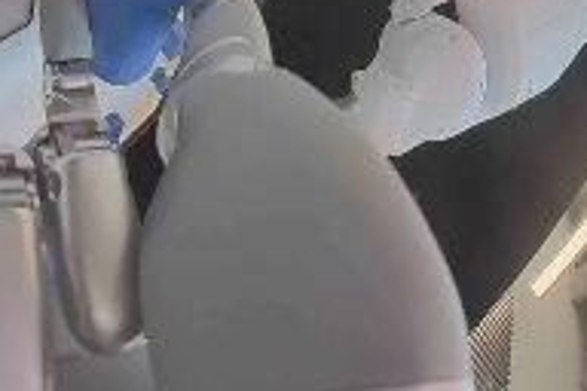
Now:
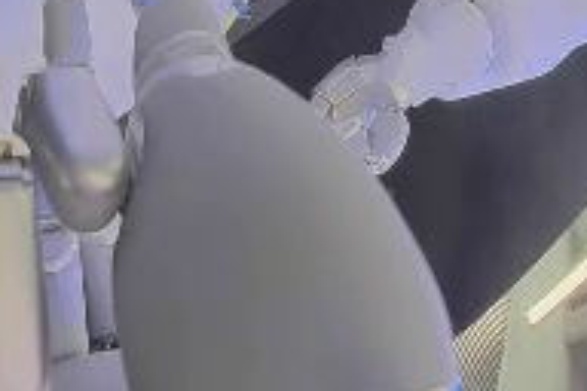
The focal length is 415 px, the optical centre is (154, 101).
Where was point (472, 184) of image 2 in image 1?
[467, 188]
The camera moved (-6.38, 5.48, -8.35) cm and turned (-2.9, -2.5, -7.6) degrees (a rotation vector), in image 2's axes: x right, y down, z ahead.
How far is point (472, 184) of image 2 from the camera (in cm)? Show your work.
Same point in image 1: (467, 188)
Lens distortion: too large to triangulate
Estimated depth ≈ 89.8 cm
